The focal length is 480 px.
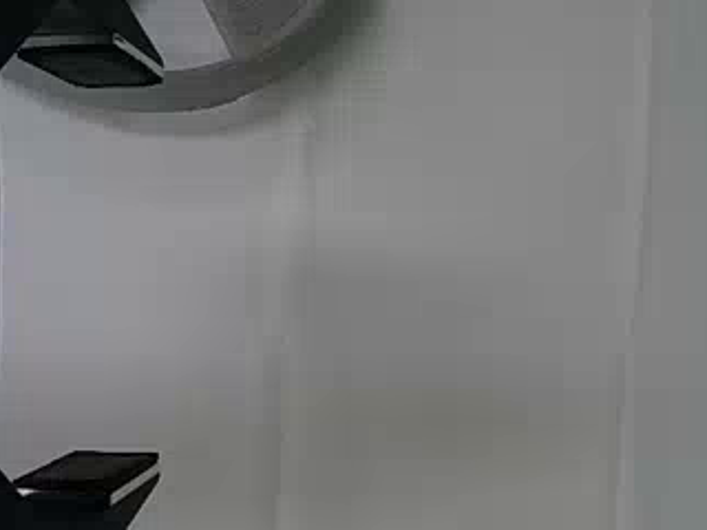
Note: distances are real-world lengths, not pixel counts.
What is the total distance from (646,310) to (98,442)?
42.2 centimetres

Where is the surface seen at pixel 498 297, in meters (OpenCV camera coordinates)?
(0.112, 0.025, 0.360)

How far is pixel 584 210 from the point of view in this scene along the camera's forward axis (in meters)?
0.37

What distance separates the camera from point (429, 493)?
1.149 feet

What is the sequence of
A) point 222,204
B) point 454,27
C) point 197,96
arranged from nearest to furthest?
point 197,96, point 222,204, point 454,27

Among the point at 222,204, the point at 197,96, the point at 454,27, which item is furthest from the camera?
the point at 454,27

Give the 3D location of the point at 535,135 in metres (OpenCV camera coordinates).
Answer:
(0.144, -0.102, 0.366)

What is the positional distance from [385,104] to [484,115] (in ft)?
0.26

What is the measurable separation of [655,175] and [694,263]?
3.47 inches

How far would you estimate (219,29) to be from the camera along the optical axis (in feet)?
1.02

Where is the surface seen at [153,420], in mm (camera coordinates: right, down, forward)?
(-127, 100, 315)

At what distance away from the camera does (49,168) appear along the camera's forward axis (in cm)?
30.4

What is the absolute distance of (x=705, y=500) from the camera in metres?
0.40

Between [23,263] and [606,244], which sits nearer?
[23,263]

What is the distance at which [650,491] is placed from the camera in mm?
386

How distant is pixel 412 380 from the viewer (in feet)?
1.14

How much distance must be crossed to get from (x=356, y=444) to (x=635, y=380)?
24.2cm

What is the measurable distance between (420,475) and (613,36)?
388 millimetres

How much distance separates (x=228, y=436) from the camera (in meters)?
0.32

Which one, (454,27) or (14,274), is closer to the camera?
(14,274)

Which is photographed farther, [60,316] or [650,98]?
[650,98]

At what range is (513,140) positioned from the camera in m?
0.36

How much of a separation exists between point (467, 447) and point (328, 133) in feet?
0.83
